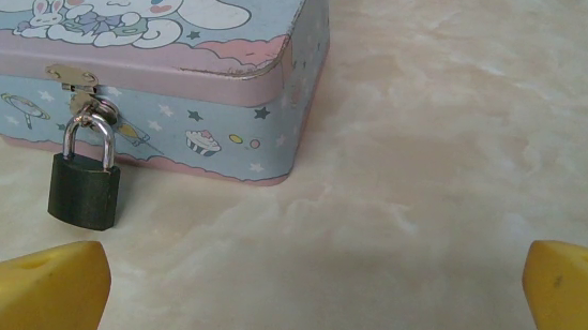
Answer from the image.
[request] From the wrist camera view, is the Cinnamoroll tin at (154, 24) on the gripper's left side?
[reply] Yes.
[request] From the wrist camera view, is the padlock at (84, 186) on the gripper's left side?
[reply] Yes.
[request] Compute the distance along the gripper's forward axis from the finger tips to the padlock at (84, 186). Give it in centimeters. A rough figure will do. Leave out the unit.
[reply] 8
[request] Estimate how far from the lens the Cinnamoroll tin at (154, 24) is. Give it in centimeters. A rough figure will do. Leave out the unit.
[reply] 18
